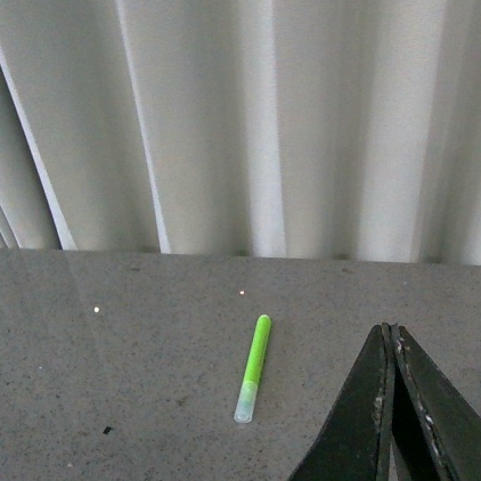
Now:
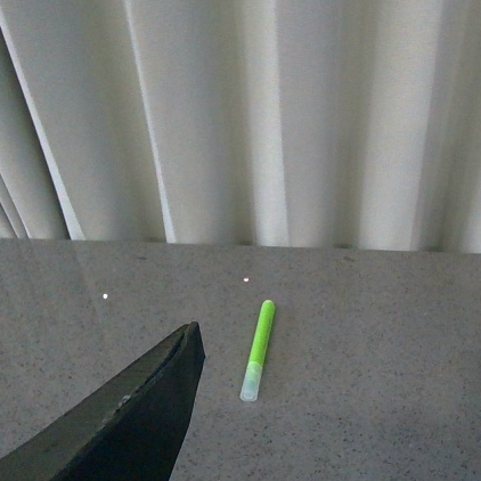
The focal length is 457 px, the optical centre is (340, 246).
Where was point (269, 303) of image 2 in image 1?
[265, 318]
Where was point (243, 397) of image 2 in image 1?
[237, 418]
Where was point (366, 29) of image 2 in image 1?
[366, 36]
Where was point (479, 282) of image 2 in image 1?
[480, 295]
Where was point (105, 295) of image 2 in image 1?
[96, 309]
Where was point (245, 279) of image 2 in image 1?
[241, 292]
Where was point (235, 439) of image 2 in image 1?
[228, 463]
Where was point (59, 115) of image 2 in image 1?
[50, 123]
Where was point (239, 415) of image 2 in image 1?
[233, 437]
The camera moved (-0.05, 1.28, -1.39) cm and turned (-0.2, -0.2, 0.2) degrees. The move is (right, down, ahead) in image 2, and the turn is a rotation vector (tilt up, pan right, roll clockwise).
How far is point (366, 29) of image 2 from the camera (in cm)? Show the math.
Same point in image 1: (366, 36)
Lens distortion: small
Without the rotation = (366, 36) rotated by (0.2, 0.2, -0.2) degrees = (367, 34)
Shift in y = 34 - 29 = 5 px, too small to triangulate
Depth by eye ≈ 51.6 cm
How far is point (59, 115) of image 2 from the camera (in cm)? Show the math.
Same point in image 1: (50, 123)
Lens distortion: small
Without the rotation = (50, 123) rotated by (0.2, 0.2, -0.2) degrees = (52, 123)
Shift in y = 123 - 115 = 8 px, too small to triangulate
Depth by eye ≈ 53.7 cm
